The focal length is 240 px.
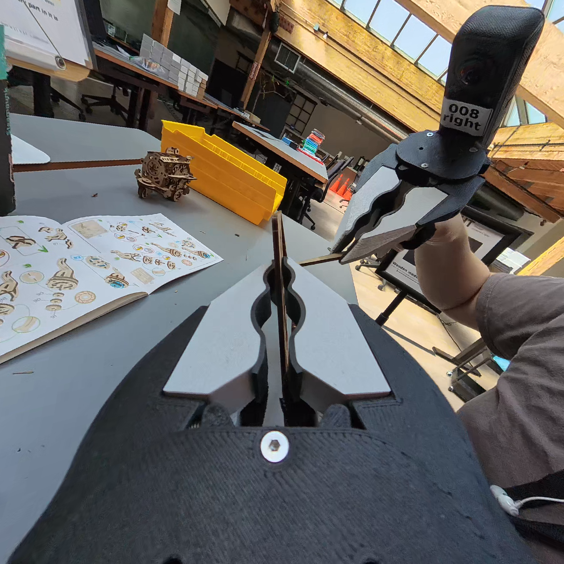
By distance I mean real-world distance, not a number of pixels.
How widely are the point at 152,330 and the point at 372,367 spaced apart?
233 mm

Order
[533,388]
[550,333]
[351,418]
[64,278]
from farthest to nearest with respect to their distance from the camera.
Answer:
[550,333] > [533,388] > [64,278] > [351,418]

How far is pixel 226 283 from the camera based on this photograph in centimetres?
35.7

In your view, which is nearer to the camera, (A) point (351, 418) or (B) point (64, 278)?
(A) point (351, 418)

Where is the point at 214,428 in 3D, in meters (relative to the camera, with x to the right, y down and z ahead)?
(-0.015, 0.033, 0.054)

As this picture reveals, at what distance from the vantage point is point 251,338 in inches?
3.18

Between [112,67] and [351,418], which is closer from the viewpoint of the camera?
[351,418]

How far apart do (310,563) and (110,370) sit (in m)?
0.217

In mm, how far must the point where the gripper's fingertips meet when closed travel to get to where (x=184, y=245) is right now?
277

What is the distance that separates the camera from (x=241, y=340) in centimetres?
8.0

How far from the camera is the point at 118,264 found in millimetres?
279

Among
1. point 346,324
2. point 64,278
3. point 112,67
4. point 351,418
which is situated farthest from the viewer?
point 112,67

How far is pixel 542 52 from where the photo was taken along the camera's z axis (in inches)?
119.79

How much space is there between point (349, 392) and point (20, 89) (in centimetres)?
388.8

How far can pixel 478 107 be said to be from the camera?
0.184 meters

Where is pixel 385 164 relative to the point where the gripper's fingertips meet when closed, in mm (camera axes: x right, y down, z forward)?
(98, -96, 71)

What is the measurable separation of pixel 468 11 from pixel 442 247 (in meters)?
4.744

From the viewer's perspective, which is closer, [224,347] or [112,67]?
[224,347]

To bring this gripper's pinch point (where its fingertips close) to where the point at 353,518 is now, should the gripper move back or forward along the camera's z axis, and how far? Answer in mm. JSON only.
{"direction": "back", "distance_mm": 112}

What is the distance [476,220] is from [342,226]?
0.701 meters

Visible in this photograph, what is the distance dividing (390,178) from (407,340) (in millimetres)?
2442

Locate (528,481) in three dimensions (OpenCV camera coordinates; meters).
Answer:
(0.221, 0.179, 0.212)

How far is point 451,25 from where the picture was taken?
9.937 ft

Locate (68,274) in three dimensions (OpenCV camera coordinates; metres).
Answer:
(-0.202, -0.007, 0.224)

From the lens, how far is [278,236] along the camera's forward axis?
0.381 ft

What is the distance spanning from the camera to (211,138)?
27.01 inches

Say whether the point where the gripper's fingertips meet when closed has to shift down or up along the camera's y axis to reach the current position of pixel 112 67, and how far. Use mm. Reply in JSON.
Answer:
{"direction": "up", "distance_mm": 1634}
